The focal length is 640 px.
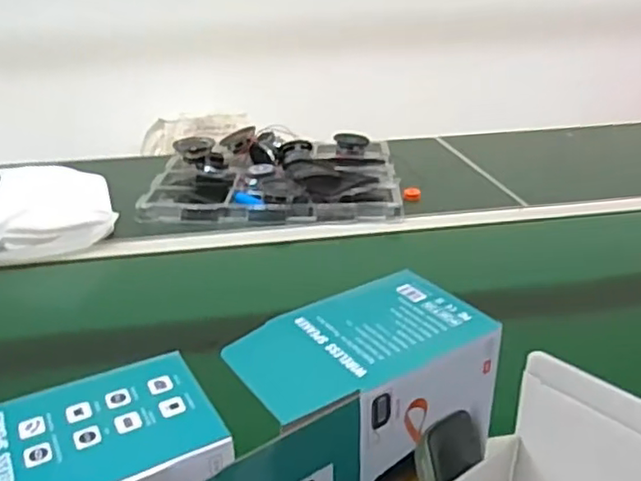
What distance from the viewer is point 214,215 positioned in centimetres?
95.4

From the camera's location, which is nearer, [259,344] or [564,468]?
[564,468]

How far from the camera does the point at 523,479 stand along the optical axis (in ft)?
1.109

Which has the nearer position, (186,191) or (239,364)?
(239,364)

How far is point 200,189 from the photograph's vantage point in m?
1.023

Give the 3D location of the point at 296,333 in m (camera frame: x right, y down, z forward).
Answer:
(-0.014, 0.053, 0.368)

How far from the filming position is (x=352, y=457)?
1.110ft

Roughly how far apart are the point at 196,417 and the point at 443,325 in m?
0.152

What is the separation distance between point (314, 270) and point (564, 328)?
1.141 ft

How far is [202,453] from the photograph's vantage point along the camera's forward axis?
0.928 feet

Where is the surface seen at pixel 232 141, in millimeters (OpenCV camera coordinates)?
(-165, -185, 1202)

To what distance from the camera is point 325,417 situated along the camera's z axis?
31.6 cm

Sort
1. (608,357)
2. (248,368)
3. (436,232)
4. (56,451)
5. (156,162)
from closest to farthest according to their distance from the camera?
(56,451)
(248,368)
(608,357)
(436,232)
(156,162)

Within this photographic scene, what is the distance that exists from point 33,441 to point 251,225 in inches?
25.93

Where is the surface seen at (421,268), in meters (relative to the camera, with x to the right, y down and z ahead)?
(0.148, 0.041, 0.950)

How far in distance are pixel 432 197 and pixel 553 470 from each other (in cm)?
109.8

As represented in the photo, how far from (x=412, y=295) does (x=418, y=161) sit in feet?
3.286

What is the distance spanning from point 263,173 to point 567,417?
812 millimetres

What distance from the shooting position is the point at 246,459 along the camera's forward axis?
11.43 inches

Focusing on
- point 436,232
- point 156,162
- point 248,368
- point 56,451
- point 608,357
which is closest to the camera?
point 56,451

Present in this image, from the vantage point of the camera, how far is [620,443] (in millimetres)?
287

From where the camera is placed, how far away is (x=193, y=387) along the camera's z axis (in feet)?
1.070

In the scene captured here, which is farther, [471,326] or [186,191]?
[186,191]
